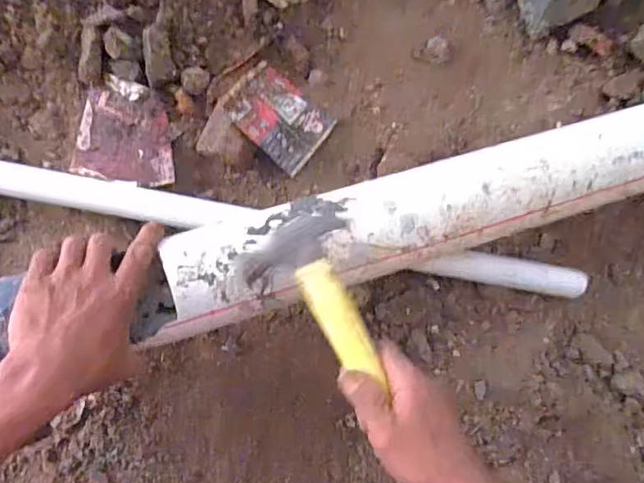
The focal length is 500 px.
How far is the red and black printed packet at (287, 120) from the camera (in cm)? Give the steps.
Edge pixels: (236, 83), (315, 153)
True size ≈ 11.6 cm
Size in the image = sqrt((315 - 236)^2 + (153 - 83)^2) = 106 px
Distance from the camera = focal length * true size / size in the image = 500 * 11.6 / 106 = 54.7 cm
